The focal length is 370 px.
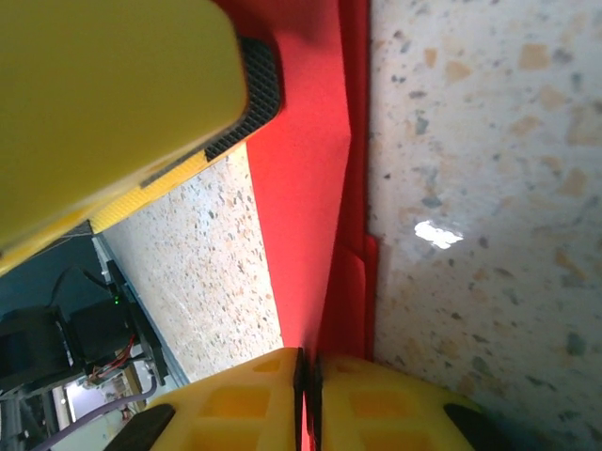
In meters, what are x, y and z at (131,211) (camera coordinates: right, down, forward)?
(-0.044, -0.004, 0.094)

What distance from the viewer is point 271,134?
0.279 ft

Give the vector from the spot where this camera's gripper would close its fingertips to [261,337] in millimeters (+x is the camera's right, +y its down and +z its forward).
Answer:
(-17, 5, 43)

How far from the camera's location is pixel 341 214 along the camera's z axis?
7.3 centimetres

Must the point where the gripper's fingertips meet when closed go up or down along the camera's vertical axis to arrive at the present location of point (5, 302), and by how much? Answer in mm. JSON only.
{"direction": "down", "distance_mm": 95}

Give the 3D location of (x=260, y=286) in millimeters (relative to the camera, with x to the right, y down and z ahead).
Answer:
(-14, 19, 122)

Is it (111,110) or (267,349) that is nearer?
(111,110)

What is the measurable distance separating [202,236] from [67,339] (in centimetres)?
34.2

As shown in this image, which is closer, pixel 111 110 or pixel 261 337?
pixel 111 110

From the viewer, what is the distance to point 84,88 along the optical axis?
39 mm

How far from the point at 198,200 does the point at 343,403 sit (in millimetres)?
104

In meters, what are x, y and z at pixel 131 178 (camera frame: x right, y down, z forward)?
(-0.021, -0.006, 0.046)

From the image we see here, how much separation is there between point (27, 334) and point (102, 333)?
0.07 meters

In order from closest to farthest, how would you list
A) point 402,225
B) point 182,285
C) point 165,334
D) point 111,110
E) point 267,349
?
1. point 111,110
2. point 402,225
3. point 267,349
4. point 182,285
5. point 165,334

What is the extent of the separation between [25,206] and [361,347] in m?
0.07

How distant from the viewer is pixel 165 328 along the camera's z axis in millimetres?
320

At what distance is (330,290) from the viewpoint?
82 millimetres

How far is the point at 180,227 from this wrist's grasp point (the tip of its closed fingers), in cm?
11.3

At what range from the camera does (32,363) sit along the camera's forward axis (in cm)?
36.0

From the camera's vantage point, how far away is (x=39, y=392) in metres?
0.38

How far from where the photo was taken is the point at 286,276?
99 mm

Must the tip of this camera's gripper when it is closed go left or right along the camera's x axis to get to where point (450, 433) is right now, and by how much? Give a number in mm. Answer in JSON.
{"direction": "right", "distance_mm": 20}

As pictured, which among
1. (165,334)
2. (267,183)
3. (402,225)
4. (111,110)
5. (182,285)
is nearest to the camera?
(111,110)

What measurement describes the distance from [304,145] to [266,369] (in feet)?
0.15

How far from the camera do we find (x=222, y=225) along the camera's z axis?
13.3 centimetres

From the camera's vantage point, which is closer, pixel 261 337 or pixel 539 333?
pixel 539 333

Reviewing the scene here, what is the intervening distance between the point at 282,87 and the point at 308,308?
2.07 inches
